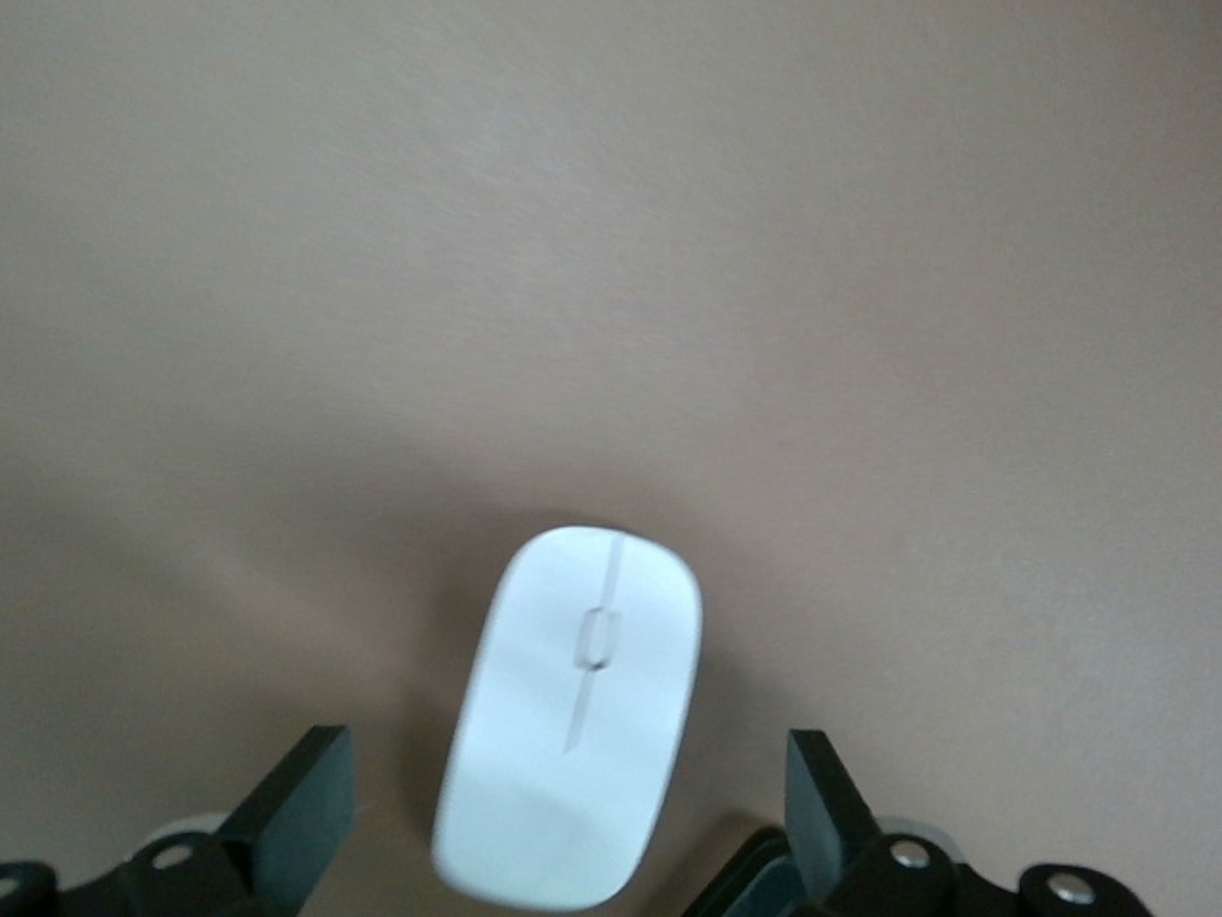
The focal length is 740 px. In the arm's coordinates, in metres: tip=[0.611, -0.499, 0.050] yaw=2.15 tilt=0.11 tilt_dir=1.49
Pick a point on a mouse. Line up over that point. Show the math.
Mouse: at (573, 744)
Where the gripper would land: (566, 669)
Error right in the picture ≈ 0.002 m
Error up in the picture ≈ -0.021 m
Picture right, in the arm's axes = (cos(yaw), sin(yaw)) = (cos(2.15), sin(2.15)) = (-0.547, 0.837)
Picture up, in the arm's axes = (-sin(yaw), cos(yaw)) = (-0.837, -0.547)
Move = error right * picture right + error up * picture up = 0.002 * (-0.547, 0.837) + (-0.021) * (-0.837, -0.547) = (0.016, 0.013) m
Goal = tip + move = (0.611, -0.499) + (0.016, 0.013) = (0.627, -0.486) m
Length of the move = sqrt(0.016^2 + 0.013^2) = 0.021 m
Lined up before moving (within 0.02 m)? 0.021 >= 0.02, so no
